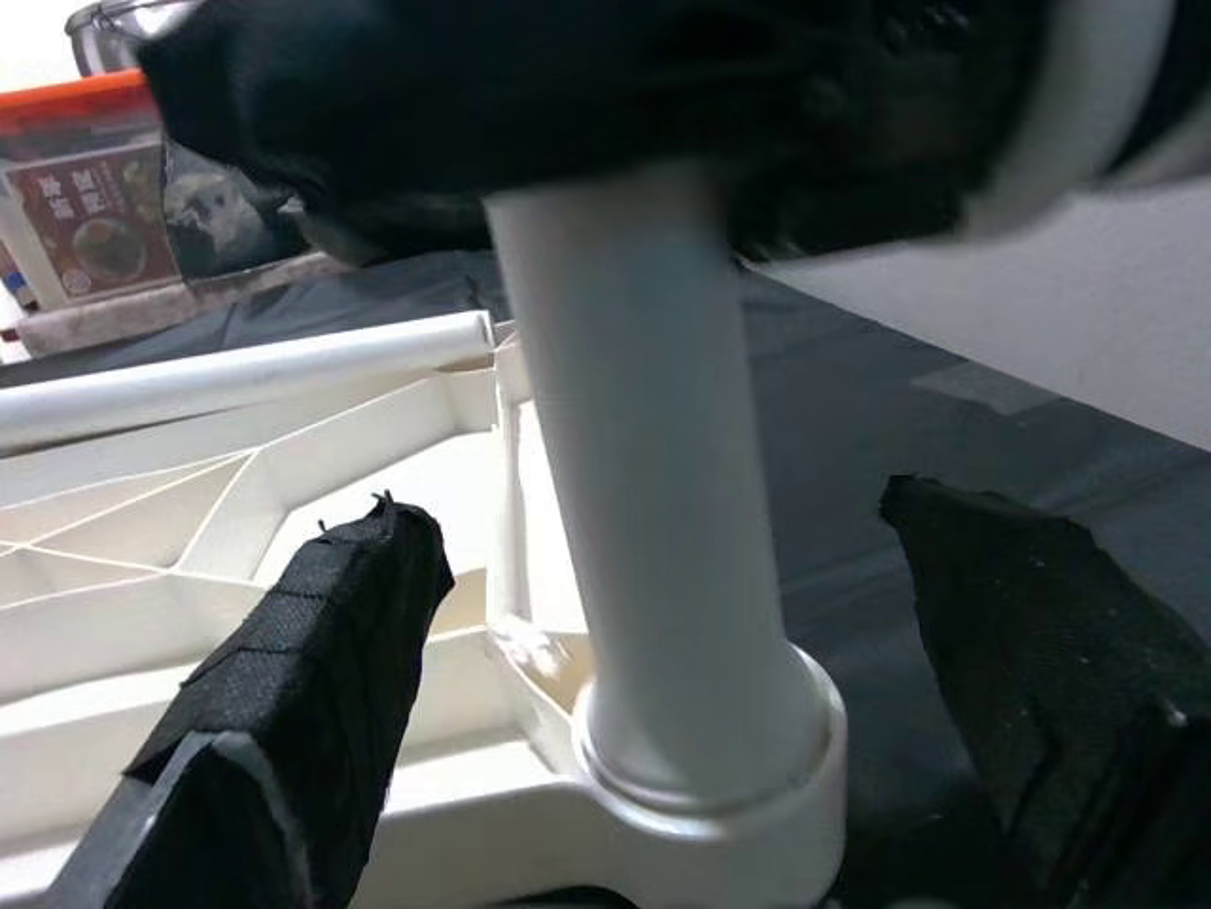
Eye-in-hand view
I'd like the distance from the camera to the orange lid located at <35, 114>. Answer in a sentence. The camera is separated from the orange lid located at <35, 114> by 97.3 centimeters.
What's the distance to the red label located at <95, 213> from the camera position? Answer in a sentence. Looking through the camera, the red label located at <95, 213> is about 101.4 centimeters away.
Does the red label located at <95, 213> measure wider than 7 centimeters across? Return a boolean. True
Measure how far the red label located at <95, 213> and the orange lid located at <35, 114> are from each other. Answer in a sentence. Between the red label located at <95, 213> and the orange lid located at <35, 114>, the distance is 12.7 centimeters.
